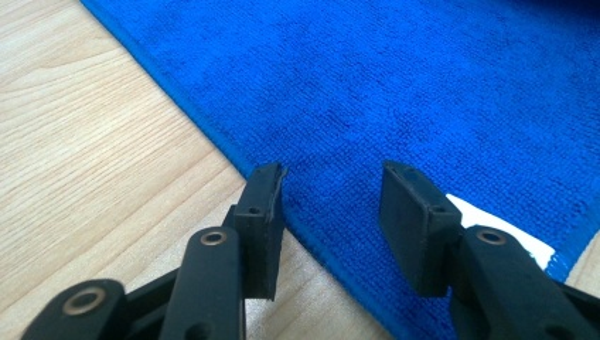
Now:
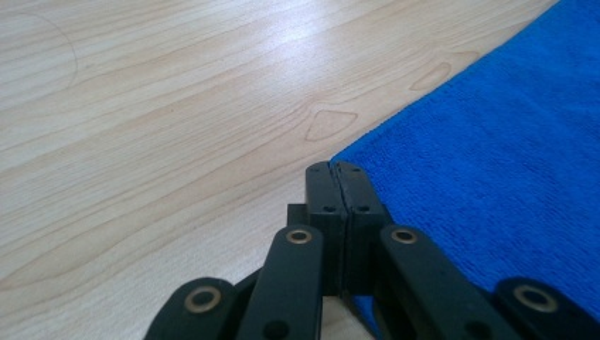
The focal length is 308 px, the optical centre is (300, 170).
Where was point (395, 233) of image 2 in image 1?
on the gripper
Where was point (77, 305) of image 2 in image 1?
out of view
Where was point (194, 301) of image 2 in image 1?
on the gripper
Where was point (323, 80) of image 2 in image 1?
out of view
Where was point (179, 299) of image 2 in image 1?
on the gripper
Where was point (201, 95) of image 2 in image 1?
out of view
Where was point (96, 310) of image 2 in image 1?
out of view
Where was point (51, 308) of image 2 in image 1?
out of view
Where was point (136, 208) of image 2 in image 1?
out of view
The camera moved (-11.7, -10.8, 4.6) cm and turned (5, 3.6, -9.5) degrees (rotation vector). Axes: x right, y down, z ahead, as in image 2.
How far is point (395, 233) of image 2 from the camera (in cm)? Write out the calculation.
Same point in image 1: it moves with the camera, so can't triangulate
Depth by eye ~ 7.3 cm
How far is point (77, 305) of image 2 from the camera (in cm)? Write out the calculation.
Same point in image 1: out of view, so can't triangulate
Depth by eye ~ 10.2 cm
